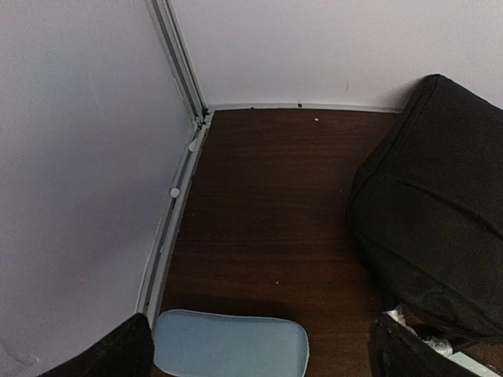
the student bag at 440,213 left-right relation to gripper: Right
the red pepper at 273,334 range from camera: Not in this picture
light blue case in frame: 1
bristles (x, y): No bristles visible
